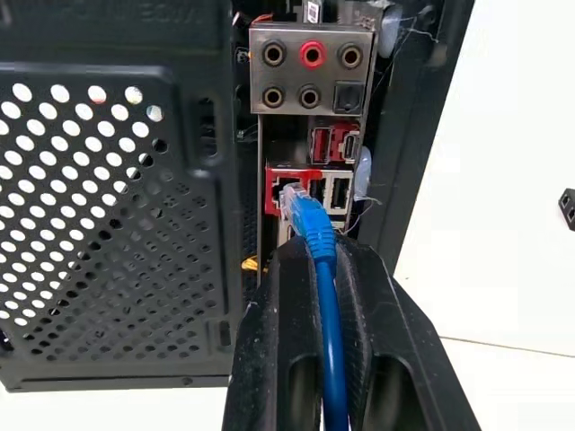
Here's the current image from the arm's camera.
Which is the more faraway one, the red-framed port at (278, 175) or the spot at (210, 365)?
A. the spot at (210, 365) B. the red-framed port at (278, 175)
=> A
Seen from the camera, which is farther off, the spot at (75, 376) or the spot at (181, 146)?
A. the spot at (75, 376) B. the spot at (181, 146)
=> A
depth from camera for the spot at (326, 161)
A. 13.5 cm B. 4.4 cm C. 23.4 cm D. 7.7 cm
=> A
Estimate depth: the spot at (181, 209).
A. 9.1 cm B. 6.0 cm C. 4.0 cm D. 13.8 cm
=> D
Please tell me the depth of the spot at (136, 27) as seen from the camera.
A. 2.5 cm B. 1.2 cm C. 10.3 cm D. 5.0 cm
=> C
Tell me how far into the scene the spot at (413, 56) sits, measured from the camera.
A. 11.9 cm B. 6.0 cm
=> A
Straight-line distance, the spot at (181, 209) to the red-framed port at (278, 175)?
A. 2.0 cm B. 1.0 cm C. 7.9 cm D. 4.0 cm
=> D
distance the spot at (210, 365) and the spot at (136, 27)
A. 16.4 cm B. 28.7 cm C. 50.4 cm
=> A
